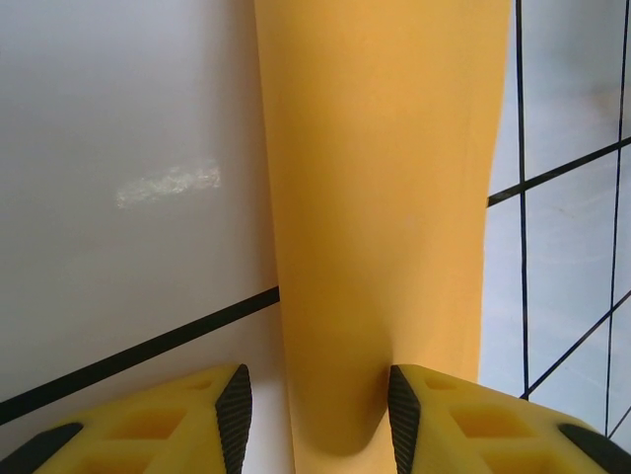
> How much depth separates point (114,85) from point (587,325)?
14.6 cm
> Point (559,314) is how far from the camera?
19.3 cm
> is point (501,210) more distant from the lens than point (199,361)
yes
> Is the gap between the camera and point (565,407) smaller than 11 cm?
no
